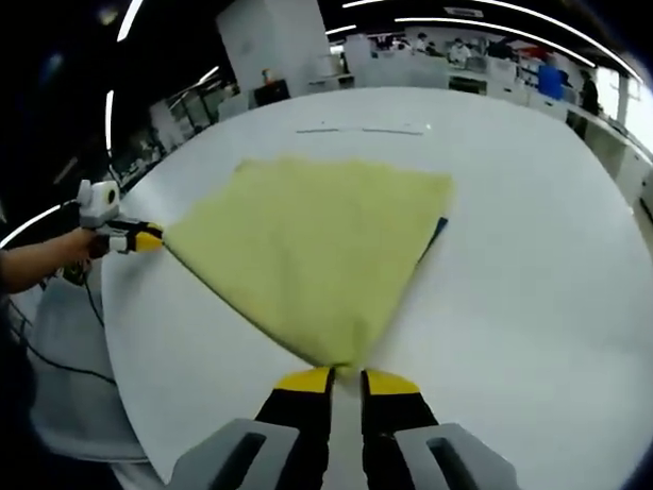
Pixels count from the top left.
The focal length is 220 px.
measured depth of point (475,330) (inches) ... 4.3
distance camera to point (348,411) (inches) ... 3.9
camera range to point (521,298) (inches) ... 4.4
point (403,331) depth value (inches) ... 4.9
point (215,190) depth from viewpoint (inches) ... 14.8
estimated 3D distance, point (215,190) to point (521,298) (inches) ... 17.8
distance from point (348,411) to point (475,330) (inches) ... 3.6
